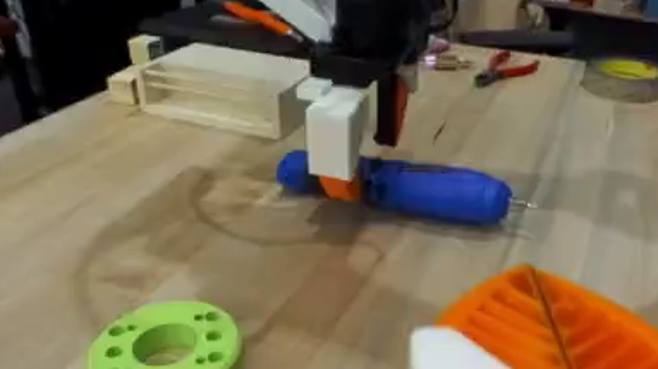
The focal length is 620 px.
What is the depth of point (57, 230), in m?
0.514
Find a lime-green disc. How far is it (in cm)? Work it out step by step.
Pixel: (167, 352)
Edges: (88, 361), (239, 361)
Size in pixels = 239 − 88 = 151 px
Real size ≈ 8.7 cm
Distance from the camera = focal length × real size ÷ size in pixels = 620 × 8.7 ÷ 151 = 35.7 cm
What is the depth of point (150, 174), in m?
0.601
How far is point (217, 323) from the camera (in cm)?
39.2
